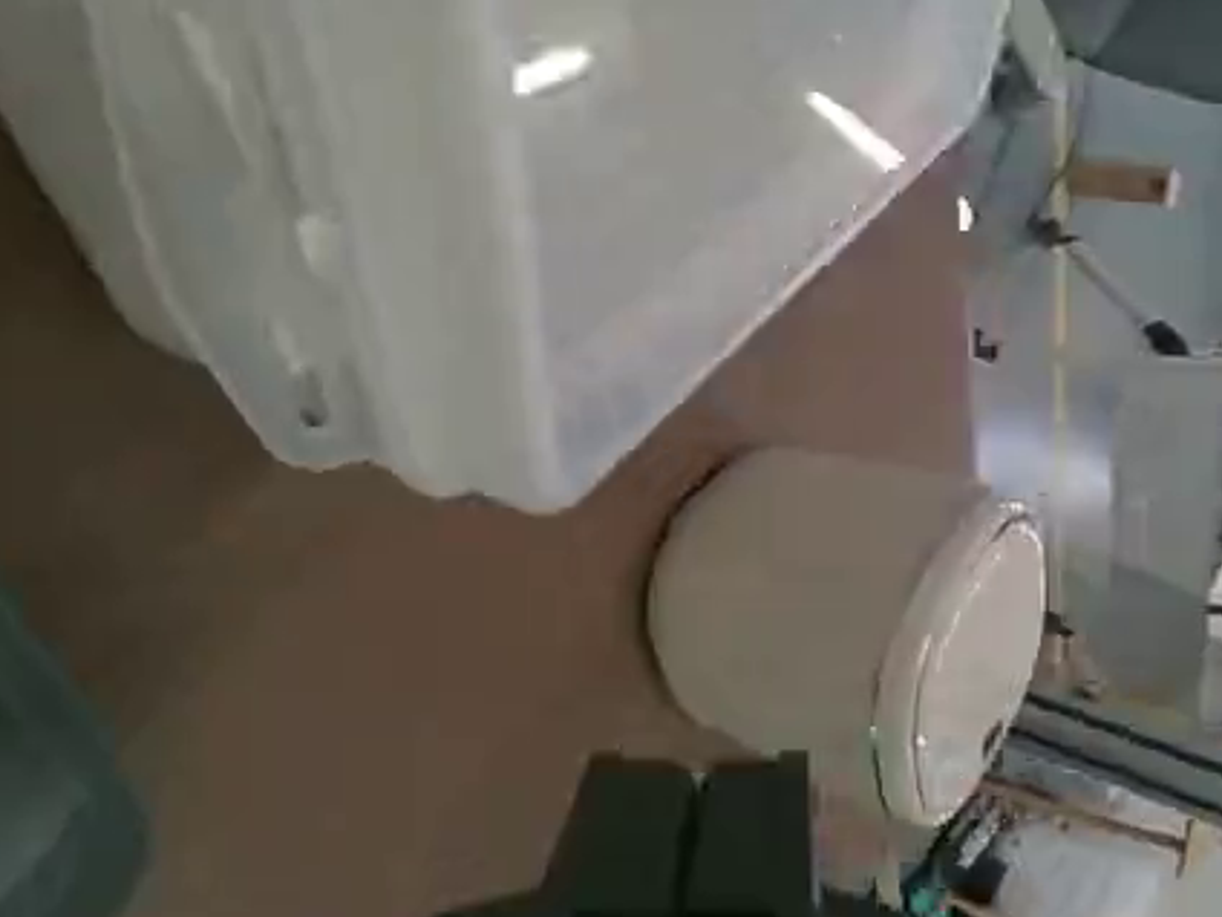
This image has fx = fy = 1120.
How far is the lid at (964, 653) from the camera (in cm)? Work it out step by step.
Real size ≈ 13.2 cm
Edge pixels: (891, 811), (1029, 516)
Apparent size = √((1029 - 891)² + (811 - 516)²) = 326 px
Depth = focal length · real size / apparent size = 1120 · 13.2 / 326 = 45.3 cm
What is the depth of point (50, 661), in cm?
27.0
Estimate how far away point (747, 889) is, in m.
0.112
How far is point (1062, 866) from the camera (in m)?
3.575
